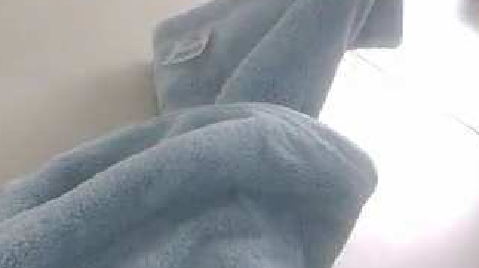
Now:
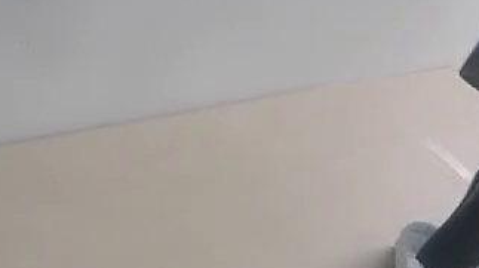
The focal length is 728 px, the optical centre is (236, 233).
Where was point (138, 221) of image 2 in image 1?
out of view
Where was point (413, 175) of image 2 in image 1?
out of view
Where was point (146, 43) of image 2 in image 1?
out of view
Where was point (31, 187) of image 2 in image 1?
out of view
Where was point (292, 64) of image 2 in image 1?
out of view
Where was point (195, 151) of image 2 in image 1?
out of view
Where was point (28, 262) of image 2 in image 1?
out of view
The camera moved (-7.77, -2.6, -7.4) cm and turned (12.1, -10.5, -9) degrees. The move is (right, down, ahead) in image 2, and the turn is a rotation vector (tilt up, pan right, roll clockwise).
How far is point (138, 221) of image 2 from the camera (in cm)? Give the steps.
Same point in image 1: out of view, so can't triangulate
Depth by eye: about 55.7 cm
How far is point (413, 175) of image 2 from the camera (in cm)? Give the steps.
Same point in image 1: out of view, so can't triangulate
Depth by eye: about 83.0 cm
